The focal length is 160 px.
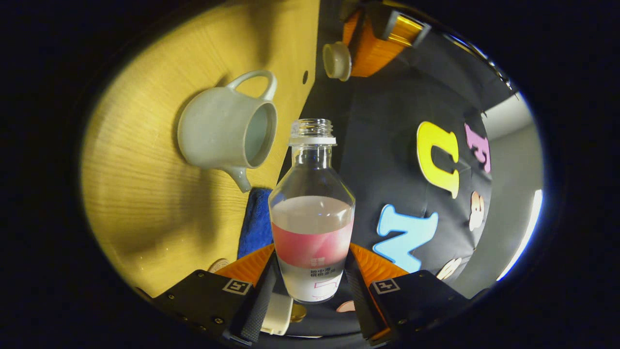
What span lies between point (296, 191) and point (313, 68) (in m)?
0.623

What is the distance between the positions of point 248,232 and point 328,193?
0.271 m

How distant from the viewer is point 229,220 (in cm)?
24.8

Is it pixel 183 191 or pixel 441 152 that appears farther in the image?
pixel 441 152

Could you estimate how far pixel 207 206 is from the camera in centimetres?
18.0

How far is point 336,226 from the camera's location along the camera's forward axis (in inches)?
3.55

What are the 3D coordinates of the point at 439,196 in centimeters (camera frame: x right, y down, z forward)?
(49.8, 7.9, 43.9)

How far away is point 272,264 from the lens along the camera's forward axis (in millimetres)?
105

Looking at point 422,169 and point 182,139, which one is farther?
point 422,169

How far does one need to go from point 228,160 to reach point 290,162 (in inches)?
14.82

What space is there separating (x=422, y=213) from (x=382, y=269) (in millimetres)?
493

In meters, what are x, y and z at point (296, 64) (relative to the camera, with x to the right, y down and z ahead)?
(-0.041, -0.374, 0.327)

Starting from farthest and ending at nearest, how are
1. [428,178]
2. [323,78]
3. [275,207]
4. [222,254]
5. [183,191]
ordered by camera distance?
[323,78] > [428,178] > [222,254] > [183,191] > [275,207]

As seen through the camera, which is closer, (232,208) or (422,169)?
(232,208)

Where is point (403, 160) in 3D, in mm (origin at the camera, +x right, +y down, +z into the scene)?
(313, -70, 452)

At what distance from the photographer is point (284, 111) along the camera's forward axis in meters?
0.383

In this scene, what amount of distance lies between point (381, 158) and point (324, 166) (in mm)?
419

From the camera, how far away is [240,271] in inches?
3.29

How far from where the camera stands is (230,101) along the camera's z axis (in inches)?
3.95

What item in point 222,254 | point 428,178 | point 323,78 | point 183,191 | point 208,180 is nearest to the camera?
point 183,191

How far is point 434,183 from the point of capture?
41.9 centimetres

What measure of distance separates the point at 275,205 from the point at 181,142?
110mm

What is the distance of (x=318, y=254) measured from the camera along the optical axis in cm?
9.2
